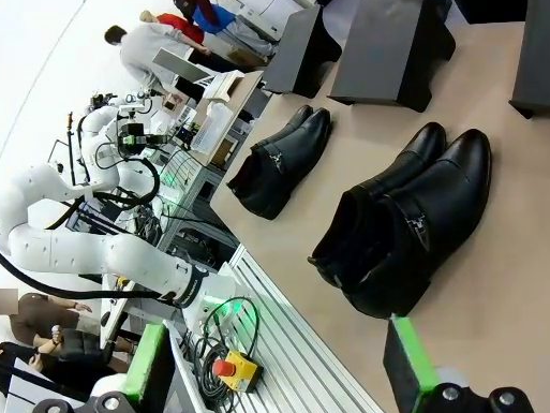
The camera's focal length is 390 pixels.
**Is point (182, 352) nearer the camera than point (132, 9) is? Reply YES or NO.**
YES.

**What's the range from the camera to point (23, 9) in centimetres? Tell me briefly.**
282 cm.

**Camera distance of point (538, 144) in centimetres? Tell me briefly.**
39 cm.

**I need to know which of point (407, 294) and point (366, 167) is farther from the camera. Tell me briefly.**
That's point (366, 167).

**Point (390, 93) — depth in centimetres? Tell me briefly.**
Close to 59 cm.

